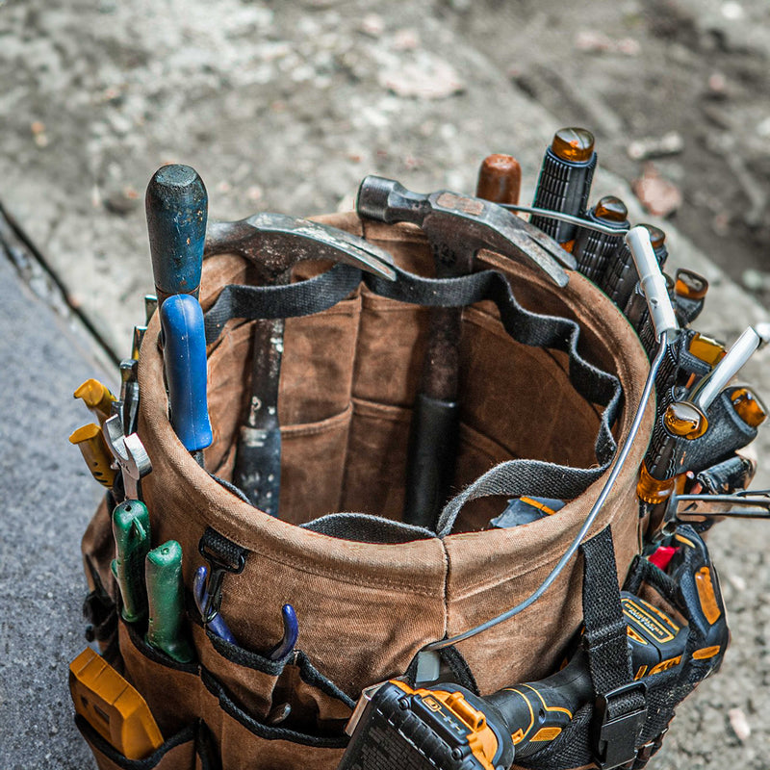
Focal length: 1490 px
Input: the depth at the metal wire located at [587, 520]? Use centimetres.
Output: Its depth is about 77.0 centimetres.
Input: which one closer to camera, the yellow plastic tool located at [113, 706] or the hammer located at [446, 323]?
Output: Should be the yellow plastic tool.
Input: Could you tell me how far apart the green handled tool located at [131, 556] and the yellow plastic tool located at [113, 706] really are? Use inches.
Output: 3.7 inches or so.
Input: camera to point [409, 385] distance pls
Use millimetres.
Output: Approximately 1035 millimetres.
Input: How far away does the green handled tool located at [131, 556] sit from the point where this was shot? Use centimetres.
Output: About 80.6 centimetres from the camera.
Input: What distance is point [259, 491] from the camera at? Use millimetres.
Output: It's about 989 millimetres away.
